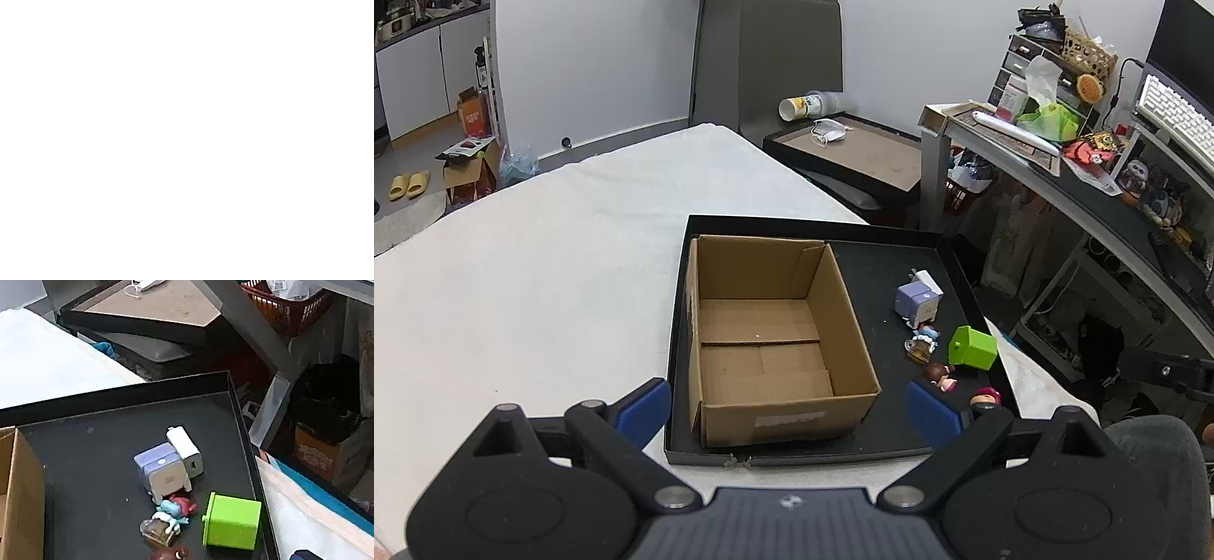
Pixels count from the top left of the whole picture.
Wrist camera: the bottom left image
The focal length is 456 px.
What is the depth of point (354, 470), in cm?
96.9
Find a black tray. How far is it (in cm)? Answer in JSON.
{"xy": [102, 425], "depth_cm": 60.3}
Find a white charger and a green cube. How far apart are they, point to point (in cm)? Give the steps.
White charger: pixel (185, 449), depth ≈ 49.4 cm
Green cube: pixel (232, 522), depth ≈ 40.8 cm
Difference in the image plane ≈ 7.5 cm
Depth difference = 49.4 - 40.8 = 8.6 cm
Distance = √(difference in the image plane² + depth difference²) = √(7.5² + 8.6²) = 11.4 cm
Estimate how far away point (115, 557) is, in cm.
45.9
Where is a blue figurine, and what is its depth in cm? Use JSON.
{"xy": [168, 516], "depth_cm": 45.8}
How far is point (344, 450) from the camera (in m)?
0.861
